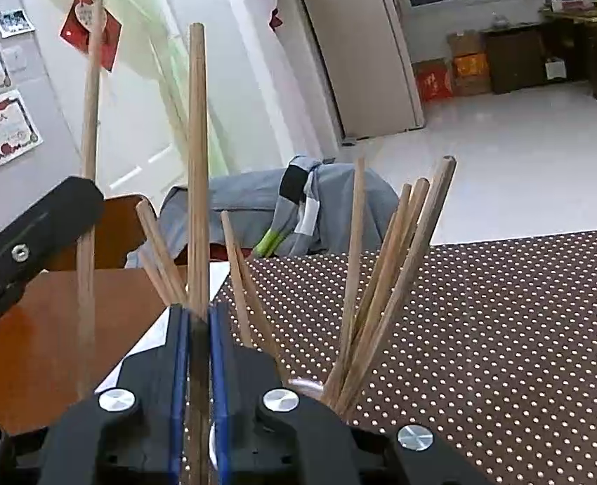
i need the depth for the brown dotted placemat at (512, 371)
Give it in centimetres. approx. 34.1 cm
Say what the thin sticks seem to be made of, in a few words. Wood or bamboo
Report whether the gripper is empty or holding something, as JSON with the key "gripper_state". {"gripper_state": "holding something"}
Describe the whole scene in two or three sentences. A black gripper with blue-edged fingers is at work over a table partly covered by a dark brown cloth with pale dots, with several thin sticks standing in front of it. Behind the table, a grey garment is draped over what looks like a chair. Further back are a pale tiled floor, a door, some boxes and a wall with papers and a red decoration.
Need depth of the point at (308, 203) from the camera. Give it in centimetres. approx. 68.7 cm
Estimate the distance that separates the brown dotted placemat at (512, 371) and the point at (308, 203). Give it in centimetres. approx. 42.7 cm
